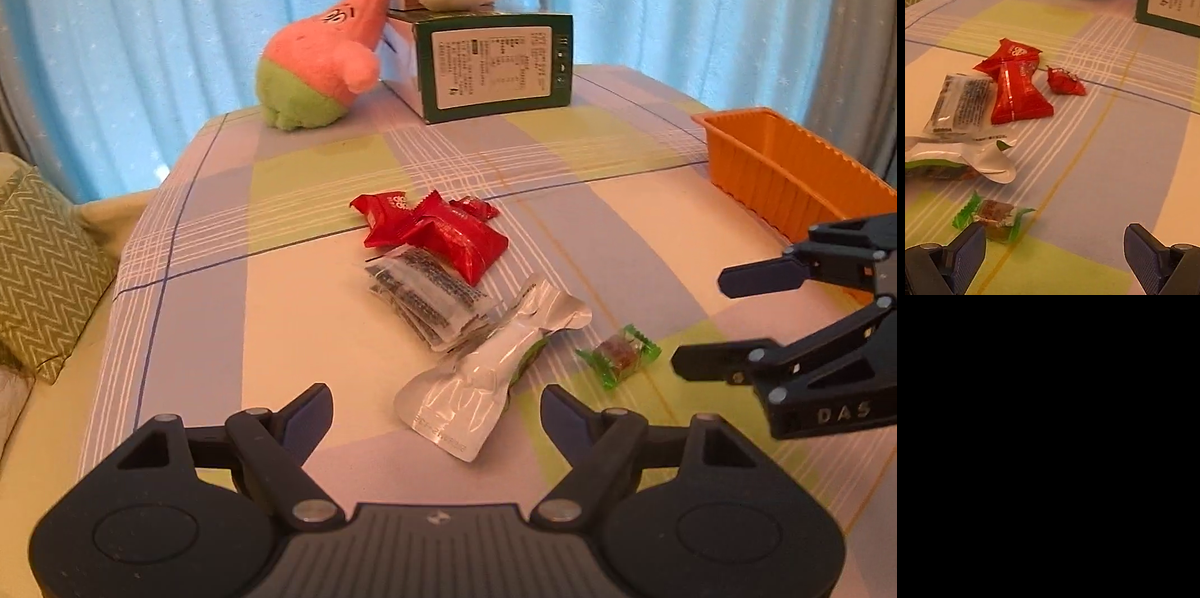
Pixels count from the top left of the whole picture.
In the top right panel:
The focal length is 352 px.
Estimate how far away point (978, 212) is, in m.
0.199
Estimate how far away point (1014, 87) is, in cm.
27.8
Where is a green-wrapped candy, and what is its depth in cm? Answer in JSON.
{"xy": [993, 214], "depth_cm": 19.8}
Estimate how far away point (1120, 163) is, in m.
0.251
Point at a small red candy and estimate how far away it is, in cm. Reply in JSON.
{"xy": [1065, 81], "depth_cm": 30.5}
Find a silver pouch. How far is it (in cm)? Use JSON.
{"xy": [949, 158], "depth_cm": 22.0}
